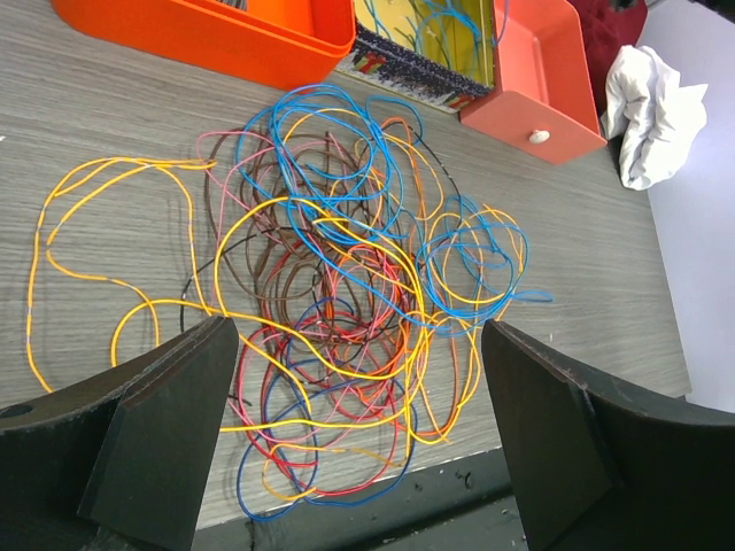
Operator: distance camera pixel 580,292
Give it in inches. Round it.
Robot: 22 in
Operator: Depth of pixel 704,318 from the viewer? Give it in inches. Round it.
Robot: 27 in
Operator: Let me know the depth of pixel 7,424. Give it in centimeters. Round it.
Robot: 6 cm
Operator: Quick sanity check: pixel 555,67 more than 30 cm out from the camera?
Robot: yes
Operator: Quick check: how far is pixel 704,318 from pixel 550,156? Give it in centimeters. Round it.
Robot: 39 cm
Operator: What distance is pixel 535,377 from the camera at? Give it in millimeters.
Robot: 104 mm
